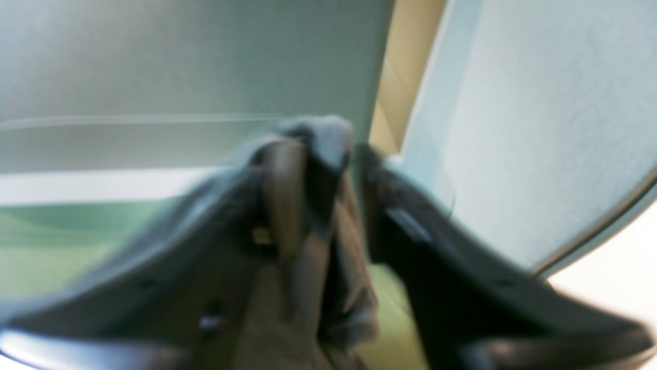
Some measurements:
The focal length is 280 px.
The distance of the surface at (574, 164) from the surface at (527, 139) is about 4 cm.
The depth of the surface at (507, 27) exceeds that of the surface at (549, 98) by 3 cm.
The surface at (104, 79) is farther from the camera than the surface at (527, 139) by 14 cm.
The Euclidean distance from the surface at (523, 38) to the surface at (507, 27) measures 2 cm.
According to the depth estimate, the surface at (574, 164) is 17 cm from the camera.
